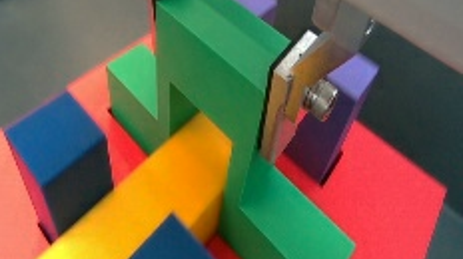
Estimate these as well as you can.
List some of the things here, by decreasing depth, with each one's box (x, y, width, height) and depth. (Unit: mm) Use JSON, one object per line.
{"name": "purple block", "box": [285, 56, 94, 127], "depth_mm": 191}
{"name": "blue block", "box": [4, 92, 110, 149], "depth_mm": 124}

